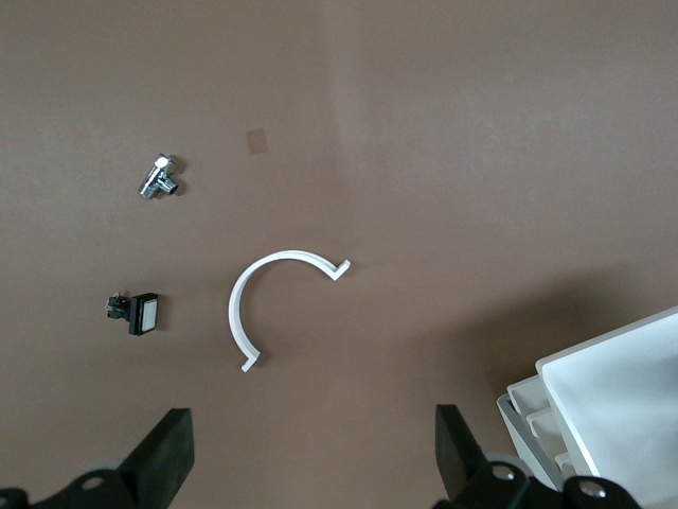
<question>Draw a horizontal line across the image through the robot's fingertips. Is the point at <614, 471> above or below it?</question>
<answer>Below</answer>
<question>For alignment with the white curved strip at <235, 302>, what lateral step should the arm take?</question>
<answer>Left 12.8 centimeters</answer>
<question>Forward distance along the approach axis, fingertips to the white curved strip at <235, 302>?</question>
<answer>About 36.6 centimeters</answer>
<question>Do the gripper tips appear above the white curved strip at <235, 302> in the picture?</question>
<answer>No</answer>
